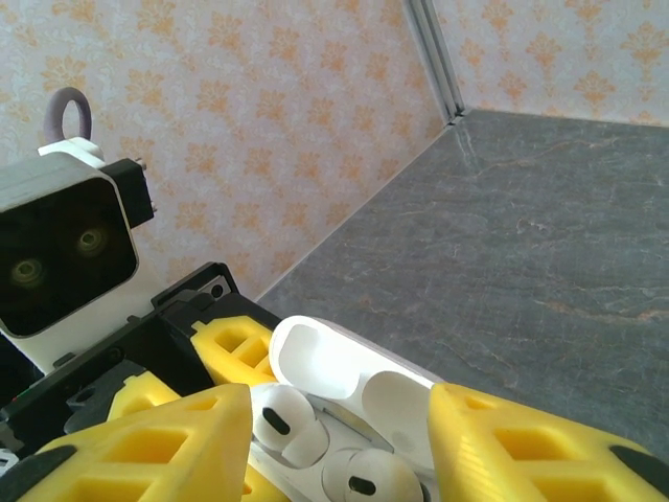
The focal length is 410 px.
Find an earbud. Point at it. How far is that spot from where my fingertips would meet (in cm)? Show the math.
Where the fingertips would meet: pixel (340, 401), depth ≈ 9.3 cm
Earbud: pixel (356, 475), depth ≈ 9.2 cm
Ahead = object depth − fingertip depth = 9.2 − 9.3 = -0.1 cm
Right of the fingertips ≈ 0.4 cm
Down from the fingertips ≈ 1.7 cm
Total distance = √(ahead² + right² + down²) = √((-0.1)² + 0.4² + 1.7²) = 1.7 cm
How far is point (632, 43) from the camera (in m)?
0.52
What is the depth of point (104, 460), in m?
0.06
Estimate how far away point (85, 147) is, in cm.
14.9
